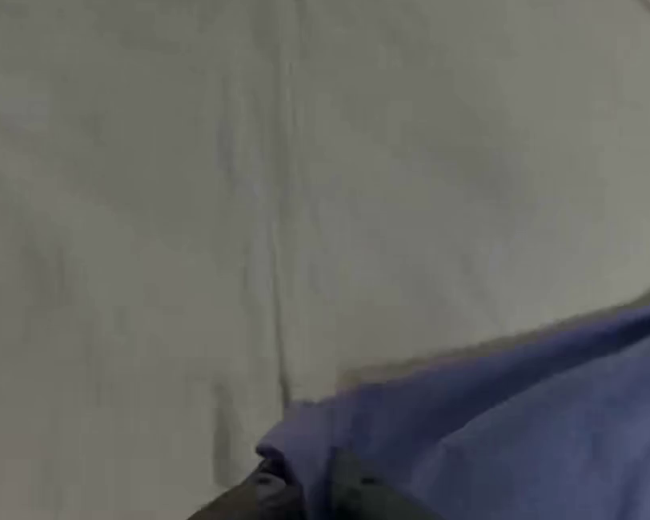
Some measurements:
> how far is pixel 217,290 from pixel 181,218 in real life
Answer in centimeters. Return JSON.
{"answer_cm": 4.3}
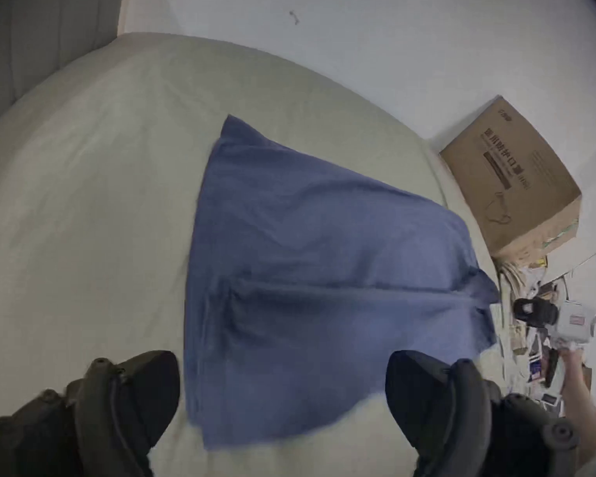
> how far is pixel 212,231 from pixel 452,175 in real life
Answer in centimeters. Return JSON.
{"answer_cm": 108.3}
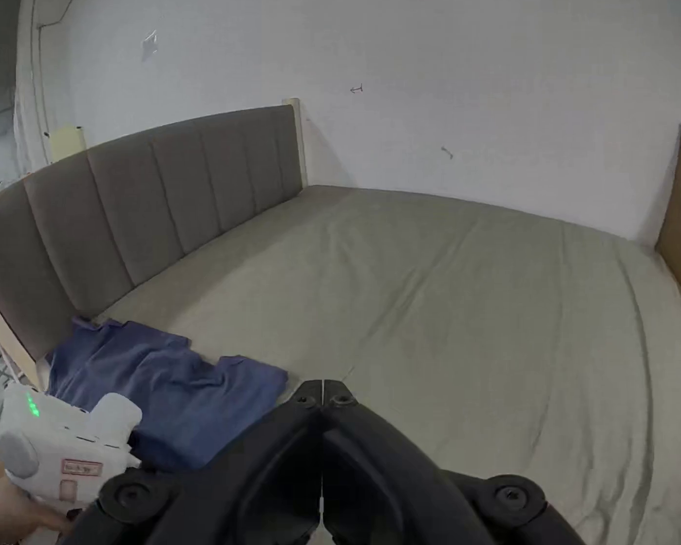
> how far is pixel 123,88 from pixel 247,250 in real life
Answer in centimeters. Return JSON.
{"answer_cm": 217.2}
